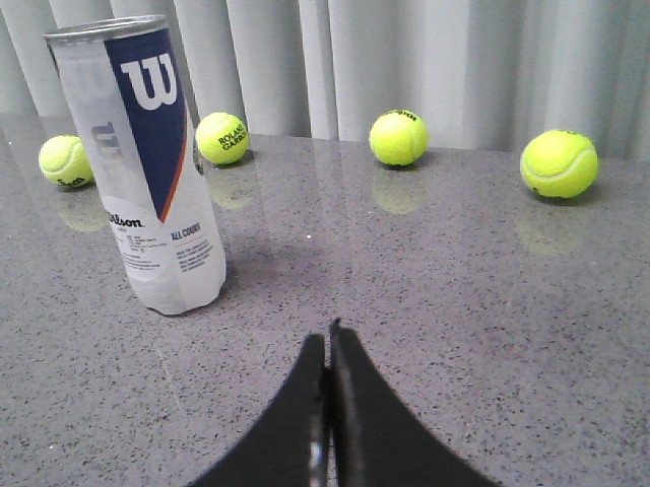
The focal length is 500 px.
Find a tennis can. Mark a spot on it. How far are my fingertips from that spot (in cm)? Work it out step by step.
Where the fingertips would meet: pixel (334, 368), depth ≈ 11.7 cm
Tennis can: pixel (116, 65), depth ≈ 28.1 cm
Forward = object depth - fingertip depth = 28.1 - 11.7 = 16.4 cm
Right of the fingertips ≈ -11.7 cm
Down from the fingertips ≈ -12.5 cm
Straight-line distance = √(forward² + right² + down²) = √(16.4² + (-11.7)² + (-12.5)²) = 23.7 cm
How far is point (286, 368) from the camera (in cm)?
32.8
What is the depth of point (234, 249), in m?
0.471
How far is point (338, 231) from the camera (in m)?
0.482
